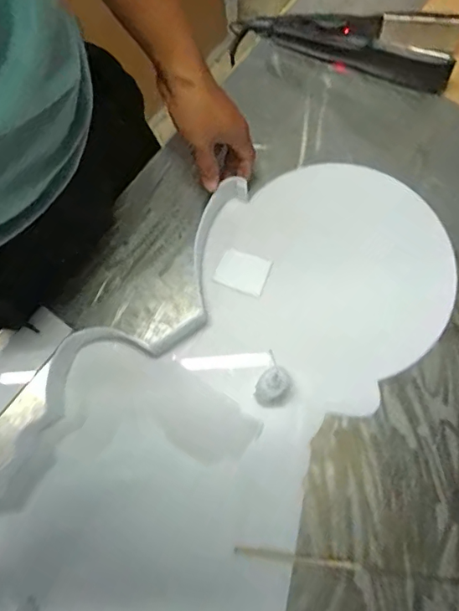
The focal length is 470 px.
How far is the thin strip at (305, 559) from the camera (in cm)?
50.4
